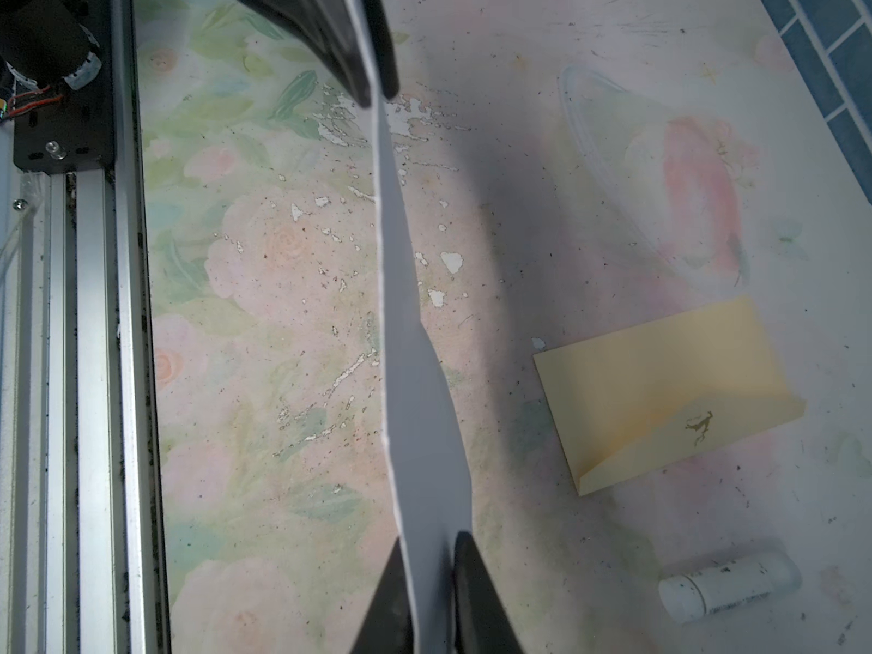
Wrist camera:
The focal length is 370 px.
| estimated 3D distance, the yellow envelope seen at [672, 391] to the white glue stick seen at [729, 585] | 13.6 centimeters. |
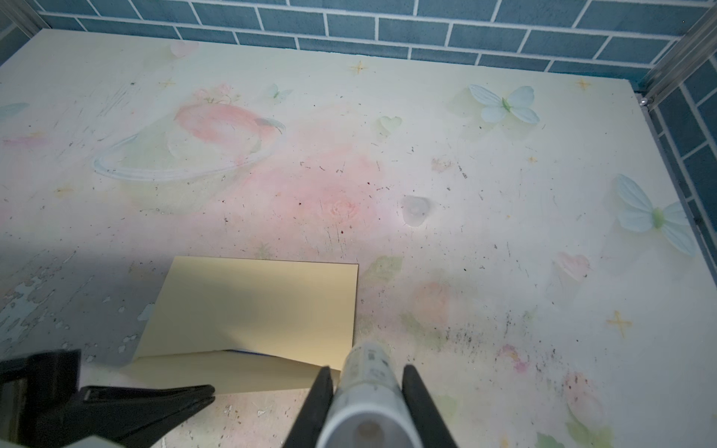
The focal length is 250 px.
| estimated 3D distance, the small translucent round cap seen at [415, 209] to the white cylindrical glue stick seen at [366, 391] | 27.4 centimeters. |
